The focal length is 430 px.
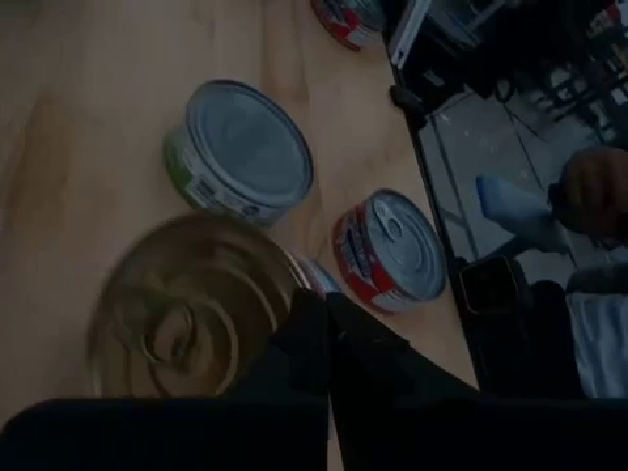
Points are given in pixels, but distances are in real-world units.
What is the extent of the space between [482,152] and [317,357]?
348.5 centimetres

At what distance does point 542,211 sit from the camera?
0.830 m

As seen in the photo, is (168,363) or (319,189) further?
(319,189)

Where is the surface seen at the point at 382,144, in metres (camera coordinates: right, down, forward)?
(0.066, -0.089, 0.419)

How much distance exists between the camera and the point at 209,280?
12.8 cm

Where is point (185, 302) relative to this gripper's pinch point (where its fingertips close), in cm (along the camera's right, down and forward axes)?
(-4.4, 0.0, 1.7)

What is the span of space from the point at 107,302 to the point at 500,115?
172.87 inches

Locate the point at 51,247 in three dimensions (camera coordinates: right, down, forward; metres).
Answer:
(-0.110, 0.005, 0.172)

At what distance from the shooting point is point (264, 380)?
6.1 cm

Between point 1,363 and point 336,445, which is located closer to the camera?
point 1,363

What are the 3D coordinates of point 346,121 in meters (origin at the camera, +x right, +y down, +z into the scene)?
(0.029, -0.105, 0.391)

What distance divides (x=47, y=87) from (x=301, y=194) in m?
0.142

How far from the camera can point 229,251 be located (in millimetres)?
129

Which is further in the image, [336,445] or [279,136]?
[279,136]

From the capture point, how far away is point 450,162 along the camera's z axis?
2797mm

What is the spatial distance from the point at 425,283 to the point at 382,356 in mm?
234

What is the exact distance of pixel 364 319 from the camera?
87 mm

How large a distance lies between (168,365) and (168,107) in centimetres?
17.8

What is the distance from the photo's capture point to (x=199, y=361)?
0.123 meters

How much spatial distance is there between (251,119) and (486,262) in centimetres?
23.3

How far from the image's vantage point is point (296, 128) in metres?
0.271

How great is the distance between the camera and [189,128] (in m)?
0.211

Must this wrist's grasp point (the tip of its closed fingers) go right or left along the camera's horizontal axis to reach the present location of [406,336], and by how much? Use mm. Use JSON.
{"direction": "right", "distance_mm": 61}

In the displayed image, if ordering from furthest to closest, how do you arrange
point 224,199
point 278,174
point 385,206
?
point 385,206
point 278,174
point 224,199

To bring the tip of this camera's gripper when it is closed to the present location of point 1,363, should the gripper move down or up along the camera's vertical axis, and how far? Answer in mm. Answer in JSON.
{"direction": "down", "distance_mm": 25}

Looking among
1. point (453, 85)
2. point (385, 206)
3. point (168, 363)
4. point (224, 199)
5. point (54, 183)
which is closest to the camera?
point (168, 363)

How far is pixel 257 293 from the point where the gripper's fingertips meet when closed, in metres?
0.027
